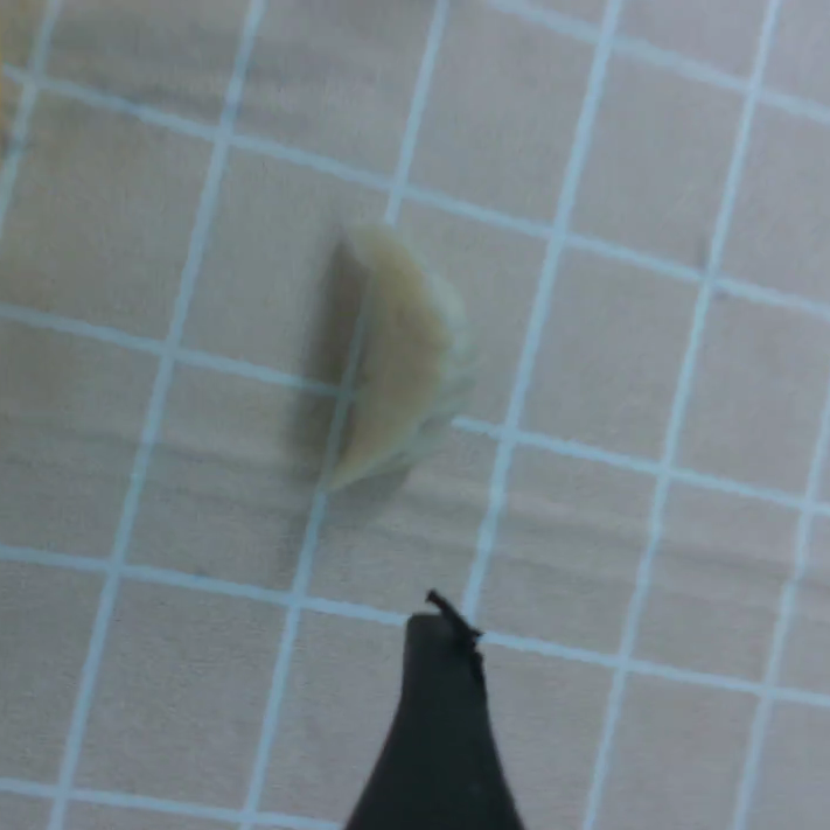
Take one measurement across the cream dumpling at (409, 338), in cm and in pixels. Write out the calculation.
Real size: about 5.0 cm
Edges: (399, 469), (416, 253)
Apparent size = sqrt((416 - 399)^2 + (469 - 253)^2) = 217 px
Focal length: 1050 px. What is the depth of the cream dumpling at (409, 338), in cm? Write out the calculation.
Distance from the camera = focal length * real size / apparent size = 1050 * 5.0 / 217 = 24.2 cm
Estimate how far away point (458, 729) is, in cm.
8.8
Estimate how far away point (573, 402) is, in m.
0.252
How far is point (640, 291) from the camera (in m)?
0.256
